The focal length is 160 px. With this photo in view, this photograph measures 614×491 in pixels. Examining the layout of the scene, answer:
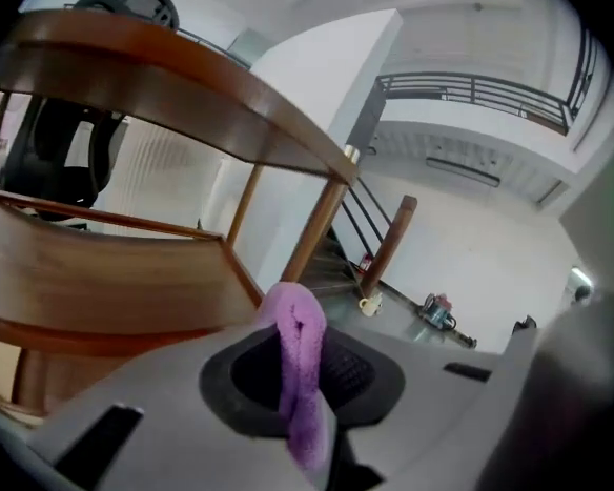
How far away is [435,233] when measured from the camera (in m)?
2.091

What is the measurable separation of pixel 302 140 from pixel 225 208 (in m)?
0.951

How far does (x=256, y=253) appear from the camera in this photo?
22.98 inches

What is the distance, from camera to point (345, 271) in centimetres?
172.2

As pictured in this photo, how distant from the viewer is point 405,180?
2458 millimetres

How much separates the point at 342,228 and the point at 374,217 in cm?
70.0

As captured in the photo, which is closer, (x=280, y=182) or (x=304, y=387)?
(x=304, y=387)

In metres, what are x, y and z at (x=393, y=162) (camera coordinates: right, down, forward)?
(1.643, -1.545, 2.599)

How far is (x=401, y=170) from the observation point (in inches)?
98.76

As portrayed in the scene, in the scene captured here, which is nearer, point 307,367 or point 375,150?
point 307,367

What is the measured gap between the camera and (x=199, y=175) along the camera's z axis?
1.046 ft

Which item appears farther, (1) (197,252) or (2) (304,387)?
(1) (197,252)

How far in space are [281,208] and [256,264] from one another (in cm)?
22.7

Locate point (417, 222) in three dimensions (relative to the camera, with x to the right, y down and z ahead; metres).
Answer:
(1.789, -0.366, 2.284)

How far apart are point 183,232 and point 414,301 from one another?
2836 mm

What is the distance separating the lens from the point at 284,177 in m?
0.549

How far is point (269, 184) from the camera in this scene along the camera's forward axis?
60.7 centimetres

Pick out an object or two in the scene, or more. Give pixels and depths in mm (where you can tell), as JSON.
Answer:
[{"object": "top tray", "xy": [170, 80]}, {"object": "cloth", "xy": [299, 343], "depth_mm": 84}]
